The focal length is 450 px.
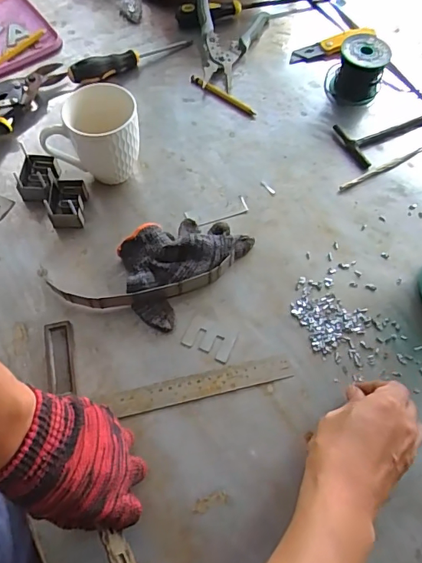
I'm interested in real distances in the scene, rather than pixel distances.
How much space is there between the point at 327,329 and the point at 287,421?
113mm

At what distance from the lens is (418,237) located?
1.853ft

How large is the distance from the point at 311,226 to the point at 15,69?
502 mm

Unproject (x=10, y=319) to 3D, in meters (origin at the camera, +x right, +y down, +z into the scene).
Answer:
(-0.223, 0.042, 0.503)

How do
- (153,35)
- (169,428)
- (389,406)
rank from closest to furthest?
1. (389,406)
2. (169,428)
3. (153,35)

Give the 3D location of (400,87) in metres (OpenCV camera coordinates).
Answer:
(0.286, -0.292, 0.674)

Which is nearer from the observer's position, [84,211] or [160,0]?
[84,211]

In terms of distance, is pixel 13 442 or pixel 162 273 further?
pixel 162 273

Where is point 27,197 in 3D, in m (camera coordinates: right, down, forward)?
(-0.232, -0.106, 0.564)

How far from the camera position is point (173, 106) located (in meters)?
0.655

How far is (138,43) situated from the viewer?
722 mm

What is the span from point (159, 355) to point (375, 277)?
0.270m

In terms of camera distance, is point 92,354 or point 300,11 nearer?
point 92,354

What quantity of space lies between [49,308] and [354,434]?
343 millimetres

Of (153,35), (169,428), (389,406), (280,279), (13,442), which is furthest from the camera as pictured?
(153,35)

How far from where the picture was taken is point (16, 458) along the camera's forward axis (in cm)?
33.4

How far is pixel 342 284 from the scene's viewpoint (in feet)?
1.745

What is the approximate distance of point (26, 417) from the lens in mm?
340

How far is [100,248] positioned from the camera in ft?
1.797

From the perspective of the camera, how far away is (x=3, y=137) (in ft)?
1.988

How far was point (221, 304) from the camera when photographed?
51.8 centimetres

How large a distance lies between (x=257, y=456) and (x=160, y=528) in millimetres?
110

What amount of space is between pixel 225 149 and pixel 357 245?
0.732 ft
